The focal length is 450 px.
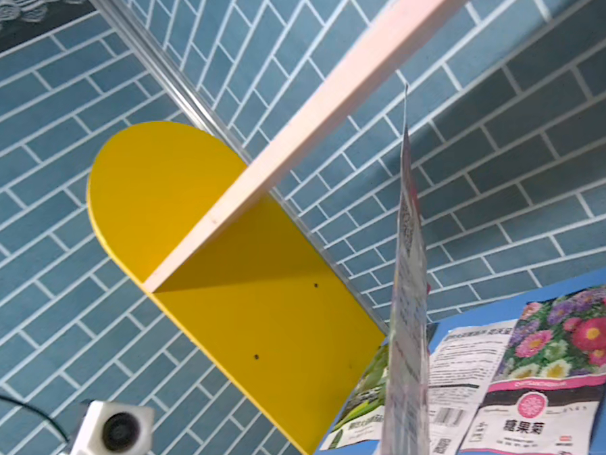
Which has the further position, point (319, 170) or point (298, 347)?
point (319, 170)

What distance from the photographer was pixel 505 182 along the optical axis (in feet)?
1.867

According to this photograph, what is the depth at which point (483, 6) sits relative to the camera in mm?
482

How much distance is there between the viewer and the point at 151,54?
0.929 meters

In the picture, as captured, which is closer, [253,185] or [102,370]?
[253,185]

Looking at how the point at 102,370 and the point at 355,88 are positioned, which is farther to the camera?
the point at 102,370

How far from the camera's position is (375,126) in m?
0.674

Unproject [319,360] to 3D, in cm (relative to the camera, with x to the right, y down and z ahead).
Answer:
(2.5, 16.5, 58.8)

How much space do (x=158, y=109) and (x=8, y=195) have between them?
0.914 feet

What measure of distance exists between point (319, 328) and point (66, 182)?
0.496 metres

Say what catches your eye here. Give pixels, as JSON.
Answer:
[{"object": "seed bag", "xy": [410, 310]}]

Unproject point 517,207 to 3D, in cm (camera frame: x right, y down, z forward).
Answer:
(28.7, -2.4, 57.7)

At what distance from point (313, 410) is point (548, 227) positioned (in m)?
0.378

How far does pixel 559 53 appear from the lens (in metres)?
0.449

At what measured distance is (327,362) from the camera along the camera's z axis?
0.592 meters

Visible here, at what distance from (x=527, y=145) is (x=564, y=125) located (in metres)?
0.048

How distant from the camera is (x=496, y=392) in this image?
0.365 meters

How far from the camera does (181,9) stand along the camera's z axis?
83.1 centimetres
